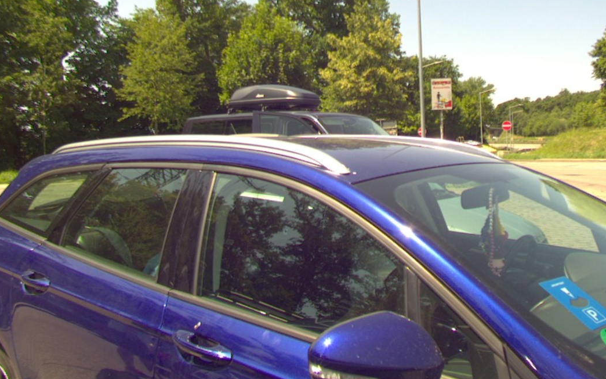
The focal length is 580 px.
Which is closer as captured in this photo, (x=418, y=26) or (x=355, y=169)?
(x=355, y=169)

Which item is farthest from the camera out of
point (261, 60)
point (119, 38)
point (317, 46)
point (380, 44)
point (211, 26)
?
point (317, 46)

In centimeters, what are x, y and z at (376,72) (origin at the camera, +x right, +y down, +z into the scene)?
(303, -467, 2330)

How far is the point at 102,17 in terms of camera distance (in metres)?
42.7

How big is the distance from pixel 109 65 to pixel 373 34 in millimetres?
20459

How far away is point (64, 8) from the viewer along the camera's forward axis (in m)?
36.6

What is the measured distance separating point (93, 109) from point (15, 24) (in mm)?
7850

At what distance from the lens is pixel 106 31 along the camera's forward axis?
39.4 m

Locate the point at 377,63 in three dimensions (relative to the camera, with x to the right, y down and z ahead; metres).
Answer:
(3.23, -5.25, 24.31)

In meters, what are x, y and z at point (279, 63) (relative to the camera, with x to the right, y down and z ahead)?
(-1.34, -7.36, 34.41)

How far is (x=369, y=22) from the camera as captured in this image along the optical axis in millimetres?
24176

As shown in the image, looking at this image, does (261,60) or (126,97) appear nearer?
(261,60)

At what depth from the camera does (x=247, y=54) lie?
3492 cm

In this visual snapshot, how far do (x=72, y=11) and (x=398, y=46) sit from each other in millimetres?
23264

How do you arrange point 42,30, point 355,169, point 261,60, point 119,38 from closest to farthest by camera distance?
point 355,169, point 42,30, point 261,60, point 119,38

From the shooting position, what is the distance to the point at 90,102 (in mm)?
39754

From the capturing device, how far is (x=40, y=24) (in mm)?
28198

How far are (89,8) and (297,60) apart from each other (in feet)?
46.0

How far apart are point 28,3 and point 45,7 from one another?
125 centimetres

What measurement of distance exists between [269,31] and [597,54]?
29.9m

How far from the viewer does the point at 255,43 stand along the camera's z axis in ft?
114

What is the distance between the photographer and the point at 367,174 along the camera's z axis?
250 cm

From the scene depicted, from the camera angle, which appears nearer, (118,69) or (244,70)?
(244,70)
